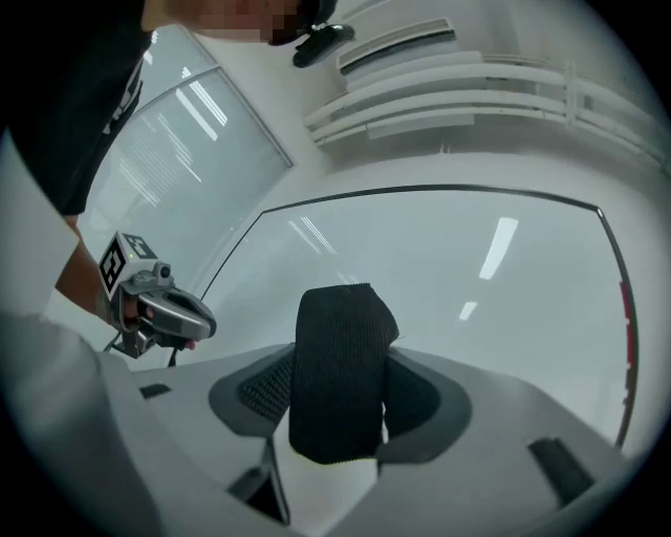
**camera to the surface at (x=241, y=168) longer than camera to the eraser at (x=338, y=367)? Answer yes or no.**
Yes.

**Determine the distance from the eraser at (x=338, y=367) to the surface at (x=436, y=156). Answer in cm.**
About 136.0 cm.

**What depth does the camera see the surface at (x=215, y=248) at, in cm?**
About 98.3 cm.

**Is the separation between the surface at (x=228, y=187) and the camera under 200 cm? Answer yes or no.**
Yes.

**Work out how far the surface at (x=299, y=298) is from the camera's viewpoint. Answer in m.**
About 0.311 m.

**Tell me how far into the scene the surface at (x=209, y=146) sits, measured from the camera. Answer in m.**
About 0.786 m.

